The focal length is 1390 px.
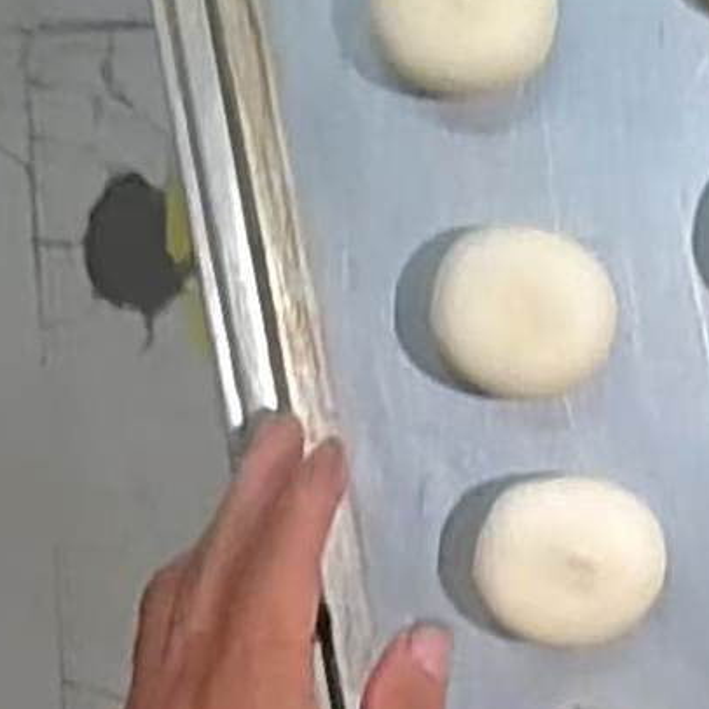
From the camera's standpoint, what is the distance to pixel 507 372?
0.400 m

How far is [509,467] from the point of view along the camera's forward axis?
1.381 feet

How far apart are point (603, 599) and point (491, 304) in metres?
0.092

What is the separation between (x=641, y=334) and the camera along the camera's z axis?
416 mm

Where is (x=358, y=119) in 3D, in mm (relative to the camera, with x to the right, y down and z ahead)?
(1, -70, 413)

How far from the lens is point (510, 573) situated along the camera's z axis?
40.5cm

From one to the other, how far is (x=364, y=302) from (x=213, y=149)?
0.063 m

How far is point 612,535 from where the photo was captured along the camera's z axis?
1.311 feet

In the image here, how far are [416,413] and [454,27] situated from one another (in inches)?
4.54

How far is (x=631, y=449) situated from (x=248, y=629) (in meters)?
0.135

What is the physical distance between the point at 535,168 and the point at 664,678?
0.161 m

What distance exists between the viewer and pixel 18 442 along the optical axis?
138.0 cm

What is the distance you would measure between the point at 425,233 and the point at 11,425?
102.6cm

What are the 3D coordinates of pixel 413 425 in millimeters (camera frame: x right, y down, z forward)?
(18, 21, 420)

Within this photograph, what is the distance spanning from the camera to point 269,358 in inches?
16.59

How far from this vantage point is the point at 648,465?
420mm

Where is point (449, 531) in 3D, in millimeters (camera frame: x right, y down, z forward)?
(29, 53, 422)

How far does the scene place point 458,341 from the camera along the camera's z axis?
0.399 meters
